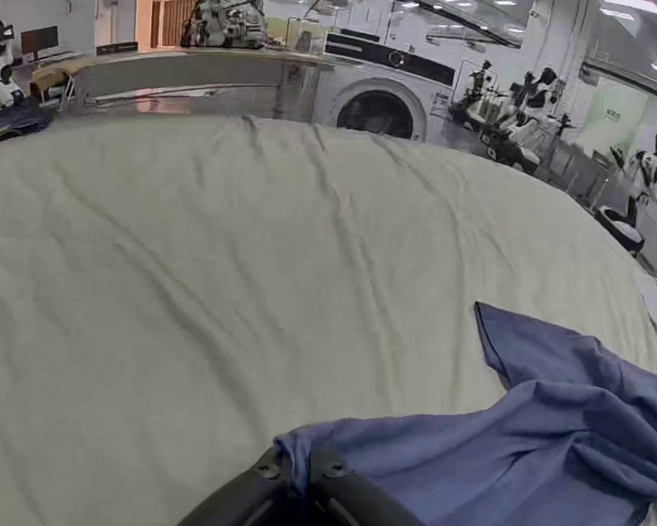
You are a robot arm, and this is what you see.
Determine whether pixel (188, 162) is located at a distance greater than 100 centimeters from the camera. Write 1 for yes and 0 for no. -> 0
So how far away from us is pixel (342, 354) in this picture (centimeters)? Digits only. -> 24.0
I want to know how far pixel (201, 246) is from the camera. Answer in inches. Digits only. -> 11.8
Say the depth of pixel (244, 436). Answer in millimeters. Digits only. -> 171
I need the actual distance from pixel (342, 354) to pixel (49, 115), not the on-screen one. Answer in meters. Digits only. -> 0.924
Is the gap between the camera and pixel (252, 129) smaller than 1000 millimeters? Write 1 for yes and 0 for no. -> 1
